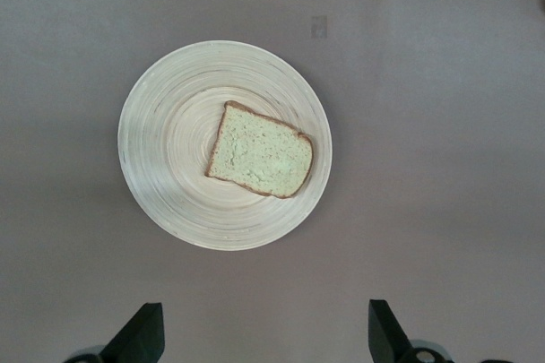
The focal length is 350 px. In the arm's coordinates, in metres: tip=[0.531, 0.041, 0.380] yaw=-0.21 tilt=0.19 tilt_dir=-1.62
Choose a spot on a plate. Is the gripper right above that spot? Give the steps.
Plate: pixel (172, 112)
Going straight down, the gripper lands at: (274, 154)
Offset right in the image: about -0.146 m
Offset up in the image: about 0.061 m
Image right, in the arm's axes = (cos(yaw), sin(yaw)) = (cos(-0.21), sin(-0.21)) = (0.978, -0.208)
Image up, in the arm's axes = (-sin(yaw), cos(yaw)) = (0.208, 0.978)
Move = offset right * image right + offset up * image up = -0.146 * (0.978, -0.208) + 0.061 * (0.208, 0.978) = (-0.130, 0.090) m
New position = tip + move = (0.531, 0.041) + (-0.130, 0.090) = (0.401, 0.131) m
Length of the move = sqrt((-0.130)^2 + 0.090^2) = 0.158 m
Lined up (within 0.02 m)? 0.158 >= 0.02, so no
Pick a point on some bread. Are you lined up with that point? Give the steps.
Bread: pixel (260, 154)
Going straight down, the gripper lands at: (274, 154)
Offset right in the image: about -0.020 m
Offset up in the image: about 0.000 m
Image right, in the arm's axes = (cos(yaw), sin(yaw)) = (cos(-0.21), sin(-0.21)) = (0.978, -0.208)
Image up, in the arm's axes = (-sin(yaw), cos(yaw)) = (0.208, 0.978)
Move = offset right * image right + offset up * image up = -0.020 * (0.978, -0.208) + 0.000 * (0.208, 0.978) = (-0.020, 0.004) m
New position = tip + move = (0.531, 0.041) + (-0.020, 0.004) = (0.511, 0.045) m
Length of the move = sqrt((-0.020)^2 + 0.004^2) = 0.02040 m
Lined up (within 0.02 m)? 0.02040 >= 0.02, so no
